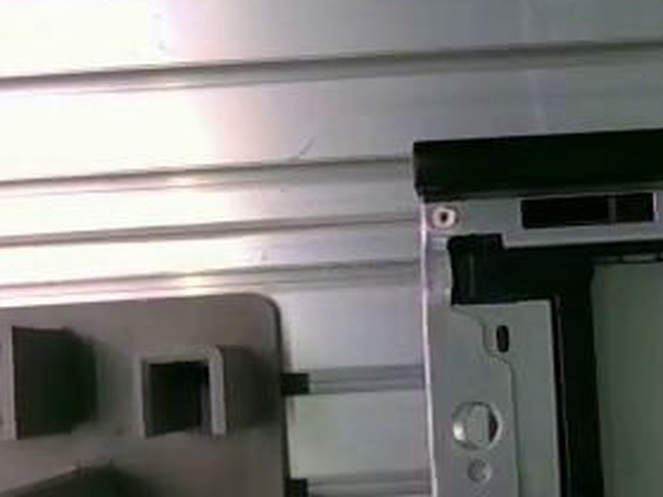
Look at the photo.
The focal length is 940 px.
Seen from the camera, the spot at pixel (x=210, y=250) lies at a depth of 37.2 centimetres.
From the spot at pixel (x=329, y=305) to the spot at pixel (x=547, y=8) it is 14.2 centimetres.
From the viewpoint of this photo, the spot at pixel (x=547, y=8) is 36.1 centimetres away.
